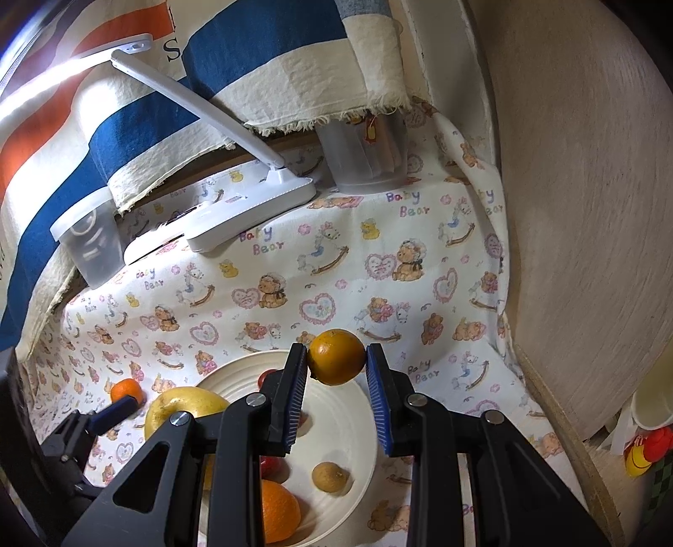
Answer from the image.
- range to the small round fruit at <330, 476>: 0.140 m
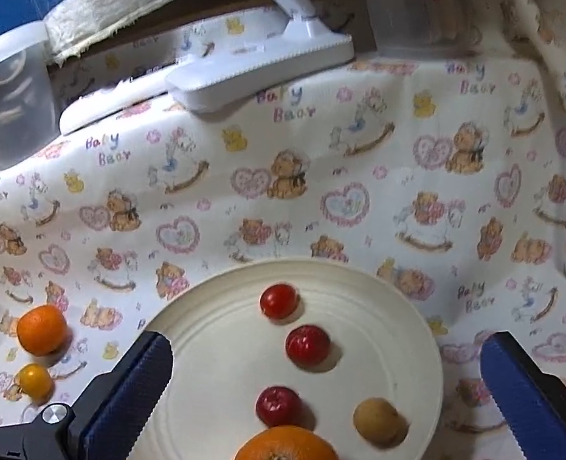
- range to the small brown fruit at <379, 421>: 0.163 m
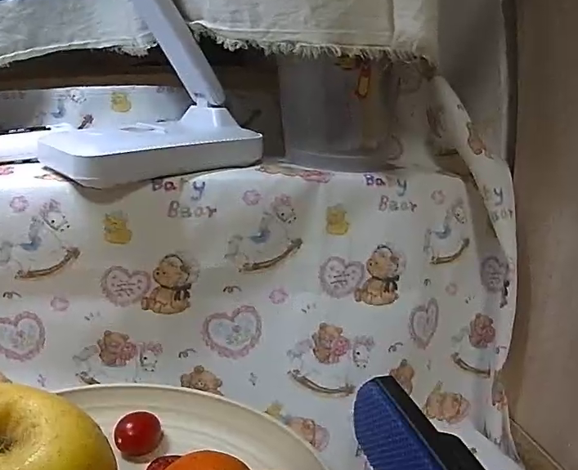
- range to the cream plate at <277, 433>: 0.250 m
